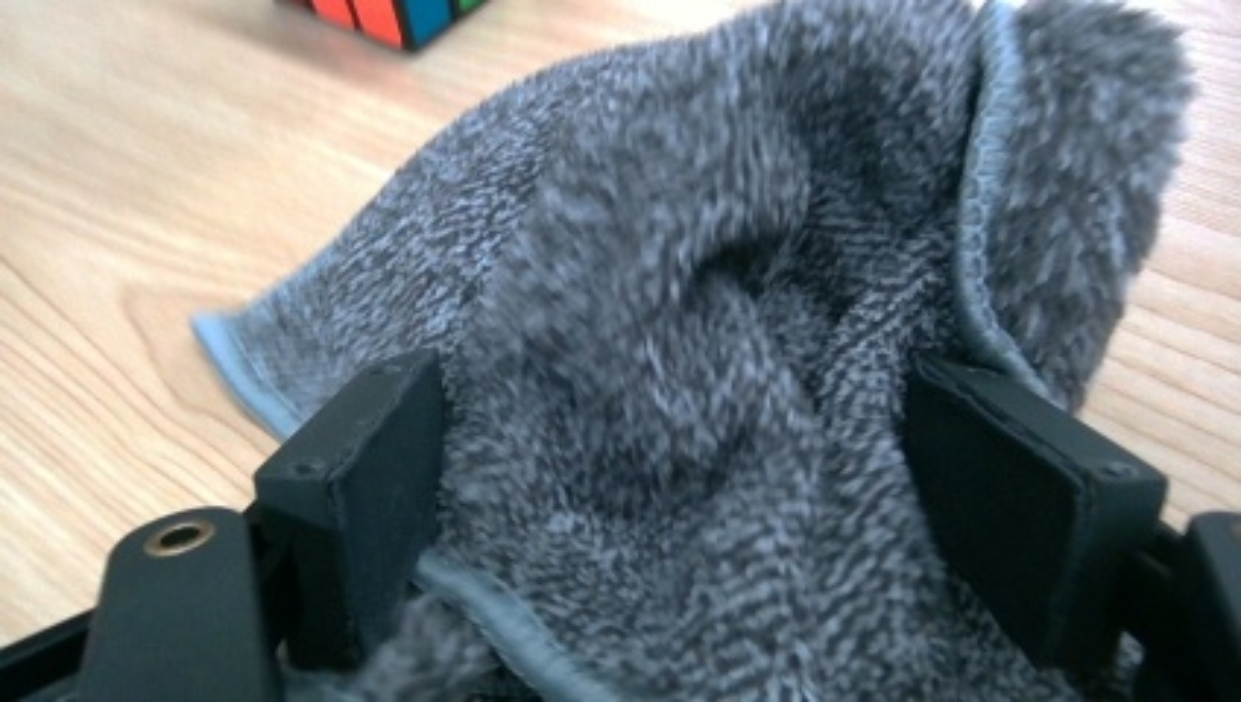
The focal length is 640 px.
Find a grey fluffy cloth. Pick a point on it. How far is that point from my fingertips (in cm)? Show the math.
Where the fingertips would meet: at (669, 387), depth: about 11.2 cm
Grey fluffy cloth: at (823, 188), depth: about 8.4 cm
Forward = object depth - fingertip depth = 8.4 - 11.2 = -2.8 cm
Right of the fingertips: about 1.8 cm
Down from the fingertips: about -2.8 cm
Straight-line distance = sqrt(forward^2 + right^2 + down^2) = sqrt((-2.8)^2 + 1.8^2 + (-2.8)^2) = 4.3 cm
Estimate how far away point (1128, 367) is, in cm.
12.4
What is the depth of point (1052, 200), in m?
0.072
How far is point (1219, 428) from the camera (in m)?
0.117
